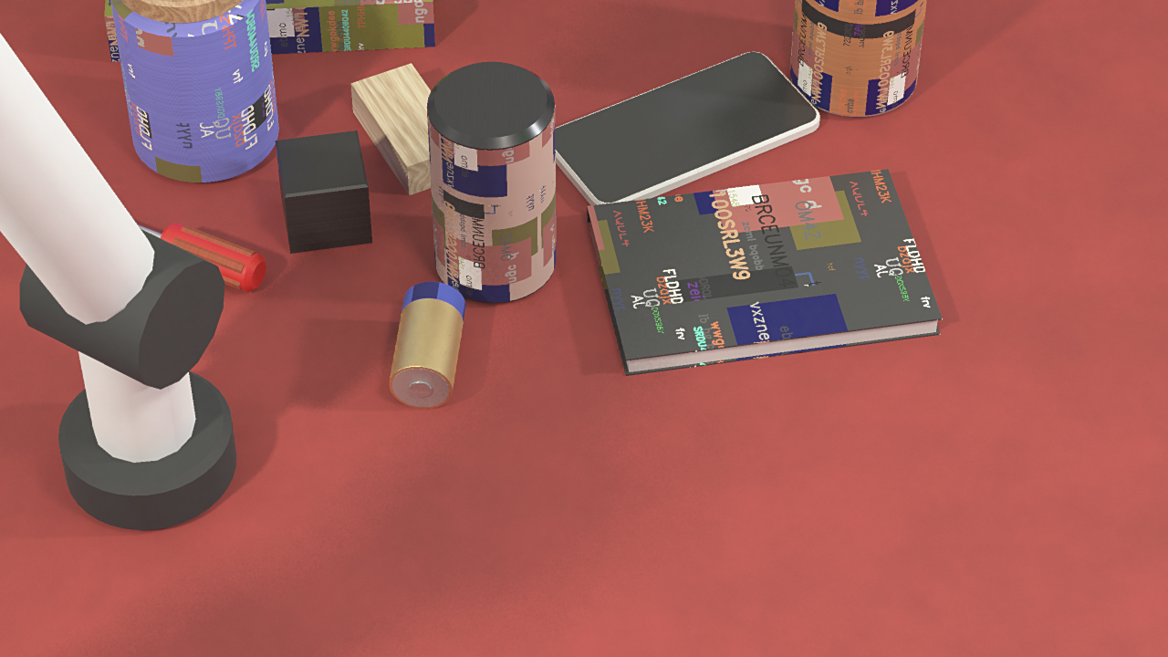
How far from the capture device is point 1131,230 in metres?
1.559

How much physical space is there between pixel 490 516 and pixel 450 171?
0.180 m

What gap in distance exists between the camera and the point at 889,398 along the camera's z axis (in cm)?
147.4

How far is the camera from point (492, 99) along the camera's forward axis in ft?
4.758

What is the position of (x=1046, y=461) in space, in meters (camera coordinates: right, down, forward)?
(0.237, 0.068, 1.445)

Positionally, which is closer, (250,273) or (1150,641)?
(1150,641)

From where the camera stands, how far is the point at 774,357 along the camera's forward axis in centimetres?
149.4

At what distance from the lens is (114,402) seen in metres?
1.367

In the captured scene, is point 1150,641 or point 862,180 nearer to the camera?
point 1150,641

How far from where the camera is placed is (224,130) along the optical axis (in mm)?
1550

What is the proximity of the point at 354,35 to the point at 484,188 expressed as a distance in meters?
0.236

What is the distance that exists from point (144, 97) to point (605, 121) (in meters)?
0.261

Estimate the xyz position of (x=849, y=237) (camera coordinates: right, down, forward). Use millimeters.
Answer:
(144, -49, 1537)

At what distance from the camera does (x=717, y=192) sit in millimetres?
1561

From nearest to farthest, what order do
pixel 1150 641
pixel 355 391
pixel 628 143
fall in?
pixel 1150 641 < pixel 355 391 < pixel 628 143

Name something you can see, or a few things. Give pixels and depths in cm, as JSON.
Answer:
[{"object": "block", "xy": [324, 192], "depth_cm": 151.5}, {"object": "can", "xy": [493, 181], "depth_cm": 144.8}]

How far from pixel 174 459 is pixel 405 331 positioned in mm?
144

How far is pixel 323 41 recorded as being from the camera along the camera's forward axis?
165.1cm
